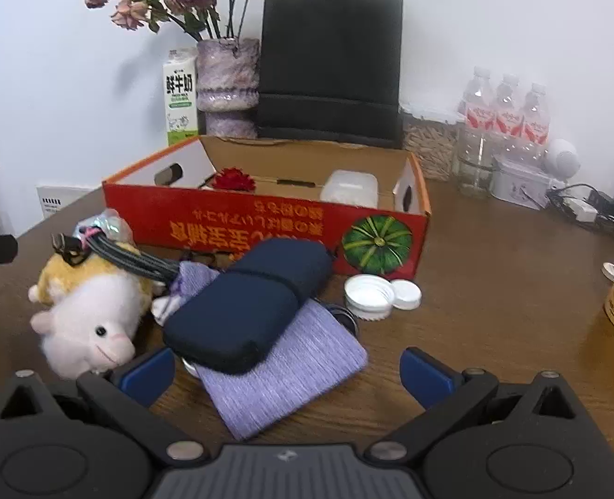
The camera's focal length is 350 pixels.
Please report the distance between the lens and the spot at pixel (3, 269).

30.3 centimeters

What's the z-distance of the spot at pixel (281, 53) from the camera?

55.9 centimeters

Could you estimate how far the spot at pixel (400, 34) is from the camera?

47.9 centimeters

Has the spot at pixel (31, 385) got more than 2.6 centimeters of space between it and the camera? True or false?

True

